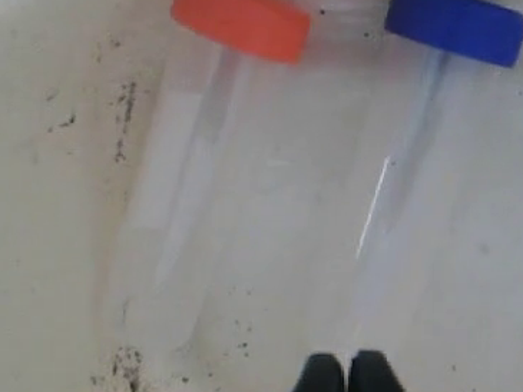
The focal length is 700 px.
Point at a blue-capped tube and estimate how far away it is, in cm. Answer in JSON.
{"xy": [456, 22], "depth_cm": 16.4}
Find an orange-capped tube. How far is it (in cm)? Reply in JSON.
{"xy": [241, 12], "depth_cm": 16.8}
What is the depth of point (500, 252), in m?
0.20
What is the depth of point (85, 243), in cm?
19.8
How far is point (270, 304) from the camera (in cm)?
21.4
